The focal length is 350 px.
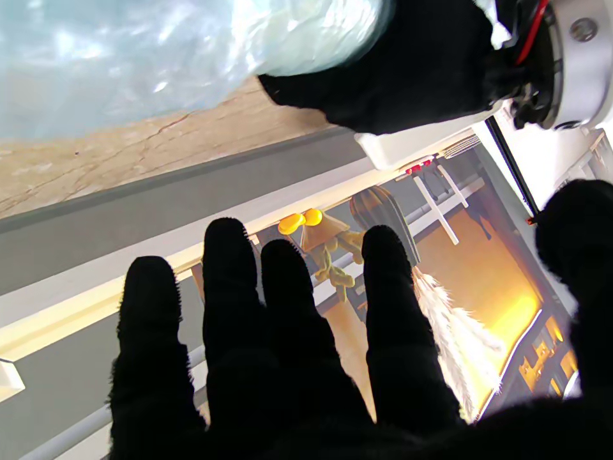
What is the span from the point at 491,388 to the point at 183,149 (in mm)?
751

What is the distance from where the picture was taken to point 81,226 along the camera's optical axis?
444 mm

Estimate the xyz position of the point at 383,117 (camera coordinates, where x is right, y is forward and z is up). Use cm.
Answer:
(4.6, 20.7, 6.7)

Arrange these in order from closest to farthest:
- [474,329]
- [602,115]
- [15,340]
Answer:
[602,115] → [15,340] → [474,329]

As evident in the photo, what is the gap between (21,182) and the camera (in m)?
0.341

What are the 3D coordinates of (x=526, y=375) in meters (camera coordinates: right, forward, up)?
(0.515, 0.795, -0.342)

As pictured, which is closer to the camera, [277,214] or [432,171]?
[277,214]

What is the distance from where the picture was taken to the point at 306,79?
0.201 metres

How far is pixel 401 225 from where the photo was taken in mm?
744

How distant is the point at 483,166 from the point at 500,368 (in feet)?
1.945

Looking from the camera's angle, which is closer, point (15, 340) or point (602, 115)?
point (602, 115)

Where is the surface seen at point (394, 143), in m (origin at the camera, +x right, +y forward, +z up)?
(0.133, 0.518, 0.130)

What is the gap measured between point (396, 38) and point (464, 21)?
3.6 cm

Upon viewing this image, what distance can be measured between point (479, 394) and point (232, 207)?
0.615 metres

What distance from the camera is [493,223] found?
96.4 cm

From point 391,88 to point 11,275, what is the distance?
44.1 centimetres

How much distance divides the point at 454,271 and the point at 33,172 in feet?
2.513

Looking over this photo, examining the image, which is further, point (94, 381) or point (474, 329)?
point (474, 329)

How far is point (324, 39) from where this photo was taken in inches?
6.80

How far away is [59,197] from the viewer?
42.4cm

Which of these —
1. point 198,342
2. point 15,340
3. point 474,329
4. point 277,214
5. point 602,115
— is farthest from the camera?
point 474,329

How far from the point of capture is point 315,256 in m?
0.591

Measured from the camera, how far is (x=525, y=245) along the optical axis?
40.16 inches
